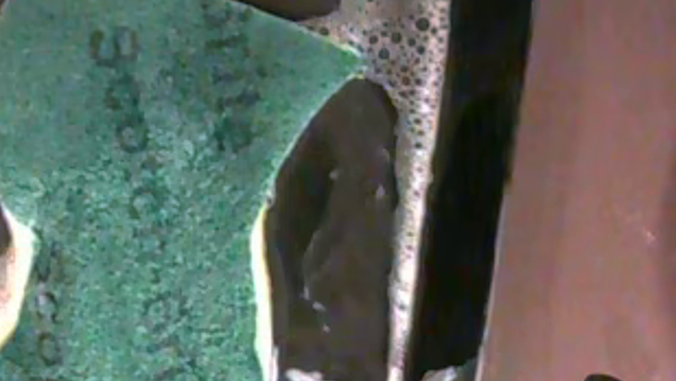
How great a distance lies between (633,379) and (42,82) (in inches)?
6.82

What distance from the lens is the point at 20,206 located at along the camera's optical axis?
13.9 centimetres

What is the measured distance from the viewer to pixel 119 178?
142 millimetres

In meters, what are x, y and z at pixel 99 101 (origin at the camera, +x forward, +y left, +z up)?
(0.138, 0.048, 0.018)

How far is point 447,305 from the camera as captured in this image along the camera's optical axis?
188mm

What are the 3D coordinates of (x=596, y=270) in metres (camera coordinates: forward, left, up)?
(0.202, -0.067, -0.021)

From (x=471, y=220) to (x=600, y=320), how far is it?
0.162 ft

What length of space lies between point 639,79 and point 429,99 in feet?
0.19

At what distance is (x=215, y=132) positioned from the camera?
5.66 inches

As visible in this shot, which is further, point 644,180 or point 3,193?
point 644,180

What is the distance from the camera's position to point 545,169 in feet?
0.64

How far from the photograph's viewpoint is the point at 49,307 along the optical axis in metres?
0.14

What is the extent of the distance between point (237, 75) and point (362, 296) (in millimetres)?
69

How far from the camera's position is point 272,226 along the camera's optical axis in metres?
0.17

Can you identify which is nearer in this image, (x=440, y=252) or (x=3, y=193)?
(x=3, y=193)

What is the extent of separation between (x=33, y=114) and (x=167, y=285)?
45 millimetres

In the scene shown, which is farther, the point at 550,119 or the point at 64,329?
the point at 550,119

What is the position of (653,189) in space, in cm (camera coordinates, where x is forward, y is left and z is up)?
(20.1, -8.2, 0.1)

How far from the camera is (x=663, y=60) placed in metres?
0.20

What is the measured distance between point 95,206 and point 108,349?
0.102 feet

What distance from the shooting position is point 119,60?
13.7 cm
